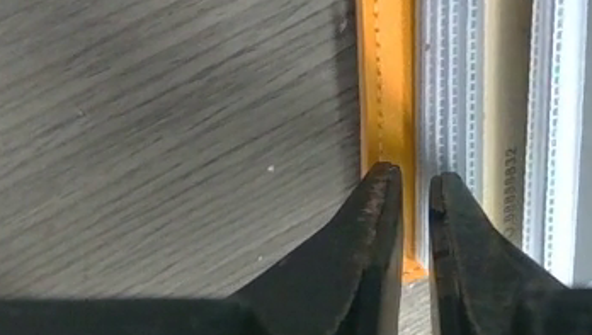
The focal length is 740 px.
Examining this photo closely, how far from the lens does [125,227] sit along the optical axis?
15.3 cm

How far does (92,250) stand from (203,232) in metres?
0.021

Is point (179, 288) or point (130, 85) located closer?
point (130, 85)

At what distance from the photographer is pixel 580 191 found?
0.136 meters

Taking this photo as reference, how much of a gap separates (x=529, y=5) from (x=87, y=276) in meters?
0.100

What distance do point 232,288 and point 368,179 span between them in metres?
0.050

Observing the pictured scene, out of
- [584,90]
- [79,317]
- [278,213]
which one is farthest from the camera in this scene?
[278,213]

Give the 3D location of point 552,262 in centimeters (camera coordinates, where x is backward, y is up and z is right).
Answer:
(-14.1, -1.9, 5.0)

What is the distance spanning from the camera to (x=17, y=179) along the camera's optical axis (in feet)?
0.469

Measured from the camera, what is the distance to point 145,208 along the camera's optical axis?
152mm

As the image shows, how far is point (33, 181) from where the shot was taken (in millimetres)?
144

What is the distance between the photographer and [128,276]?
6.22 inches

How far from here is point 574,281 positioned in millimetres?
146

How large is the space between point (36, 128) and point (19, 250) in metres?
0.025

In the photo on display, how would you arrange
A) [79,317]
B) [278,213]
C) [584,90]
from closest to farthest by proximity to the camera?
[79,317] < [584,90] < [278,213]

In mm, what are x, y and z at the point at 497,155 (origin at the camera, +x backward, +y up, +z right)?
(-139, 2, 39)

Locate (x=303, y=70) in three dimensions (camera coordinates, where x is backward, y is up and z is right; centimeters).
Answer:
(-14.6, 1.9, 0.2)

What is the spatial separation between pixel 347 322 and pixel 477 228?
0.036m

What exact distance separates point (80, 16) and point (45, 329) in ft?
0.343

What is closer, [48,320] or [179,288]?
[48,320]

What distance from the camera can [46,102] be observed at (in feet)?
0.451

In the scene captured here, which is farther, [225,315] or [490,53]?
[490,53]

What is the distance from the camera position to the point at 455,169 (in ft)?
0.471
